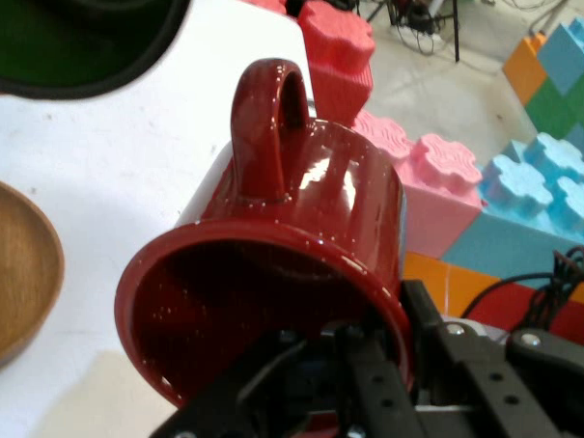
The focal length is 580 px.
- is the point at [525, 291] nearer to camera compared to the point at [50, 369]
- No
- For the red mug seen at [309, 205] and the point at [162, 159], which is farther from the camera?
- The point at [162, 159]
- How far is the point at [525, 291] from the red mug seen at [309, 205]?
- About 122.2 cm
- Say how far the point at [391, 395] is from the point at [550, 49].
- About 269.4 cm
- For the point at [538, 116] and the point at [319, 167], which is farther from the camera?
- The point at [538, 116]
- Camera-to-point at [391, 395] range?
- About 10.9 cm
